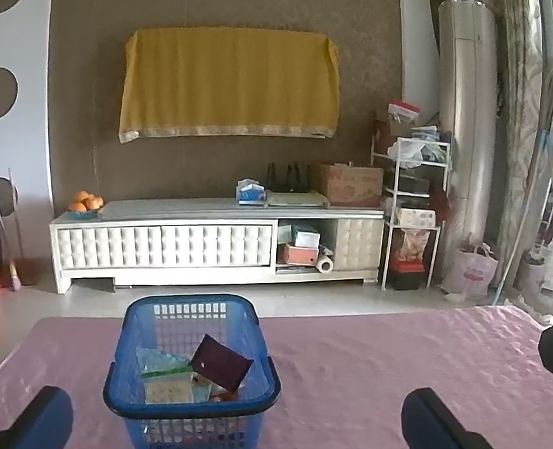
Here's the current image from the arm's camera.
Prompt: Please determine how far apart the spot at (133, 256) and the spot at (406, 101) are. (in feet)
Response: 5.9 feet

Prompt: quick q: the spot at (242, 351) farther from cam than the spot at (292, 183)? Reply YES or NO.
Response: NO

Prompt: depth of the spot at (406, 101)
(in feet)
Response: 7.2 feet

